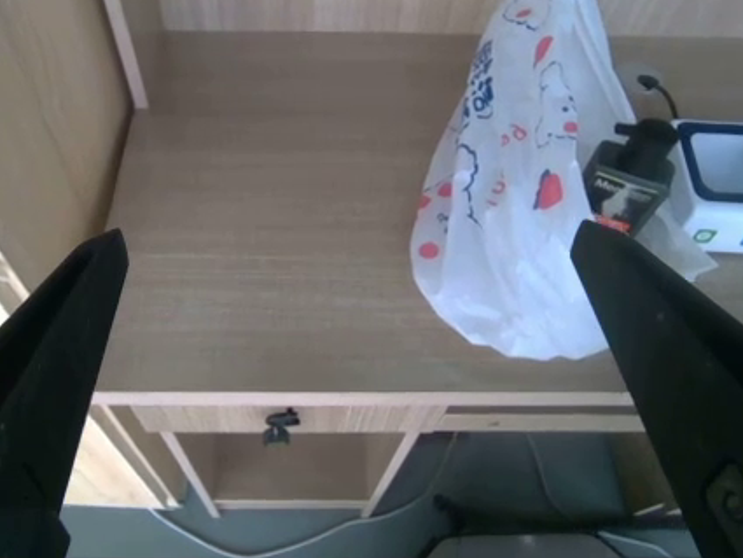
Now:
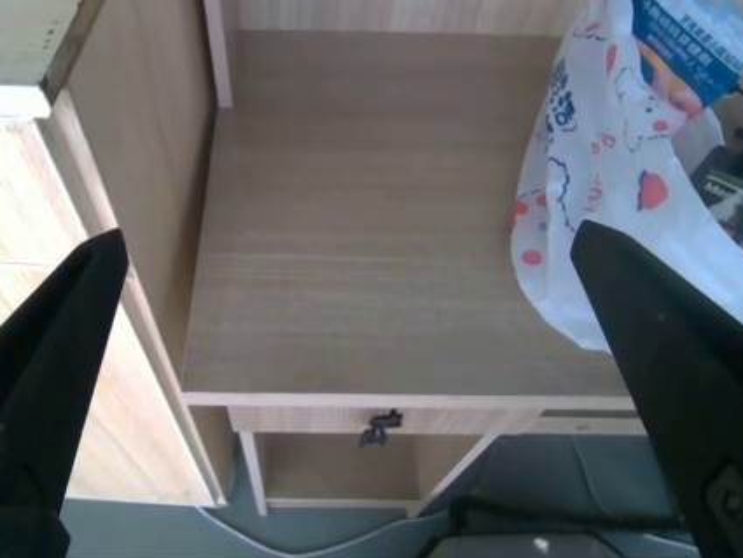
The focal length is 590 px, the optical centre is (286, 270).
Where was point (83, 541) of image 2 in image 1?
hidden
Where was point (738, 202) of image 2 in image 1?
[627, 195]
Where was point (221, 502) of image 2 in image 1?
[171, 504]
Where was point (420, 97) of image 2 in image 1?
[338, 96]
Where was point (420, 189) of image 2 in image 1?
[329, 188]
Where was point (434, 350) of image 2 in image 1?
[327, 348]
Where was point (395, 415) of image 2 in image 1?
[291, 413]
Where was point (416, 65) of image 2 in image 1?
[338, 64]
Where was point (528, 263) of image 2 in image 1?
[425, 256]
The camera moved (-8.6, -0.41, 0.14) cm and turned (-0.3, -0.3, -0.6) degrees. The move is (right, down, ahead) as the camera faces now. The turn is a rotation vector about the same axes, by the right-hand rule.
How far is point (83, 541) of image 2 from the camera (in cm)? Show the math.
Same point in image 1: hidden, so can't triangulate
Depth by eye ~ 105.1 cm
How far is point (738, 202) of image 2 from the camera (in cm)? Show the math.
Same point in image 1: (627, 195)
Lens distortion: small
Corrected for the turn = (627, 195) rotated by (0.3, 0.3, 0.6) degrees = (632, 195)
Parallax in x = 632 - 738 = -106 px
Pixels from centre = 632 - 286 = 346 px
Depth = (focal length * move right - pixels from centre * move ahead) / parallax = (590 * (-8.6) - 346 * 0.14) / (-106) = (-5074 - 48.44) / (-106) = -5122.44 / (-106) = 48.3 cm
